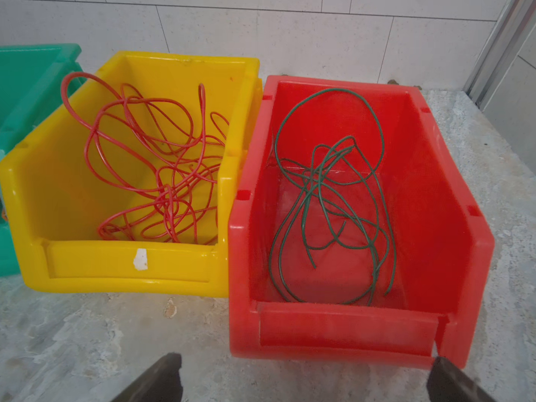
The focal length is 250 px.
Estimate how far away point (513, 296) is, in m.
0.191
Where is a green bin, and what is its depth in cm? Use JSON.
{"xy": [3, 81], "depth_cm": 22.0}
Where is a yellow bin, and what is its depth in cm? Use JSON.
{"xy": [59, 202], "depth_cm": 15.6}
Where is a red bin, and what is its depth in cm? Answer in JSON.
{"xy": [419, 320], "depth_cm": 13.0}
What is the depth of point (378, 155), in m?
0.241
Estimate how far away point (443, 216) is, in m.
0.143
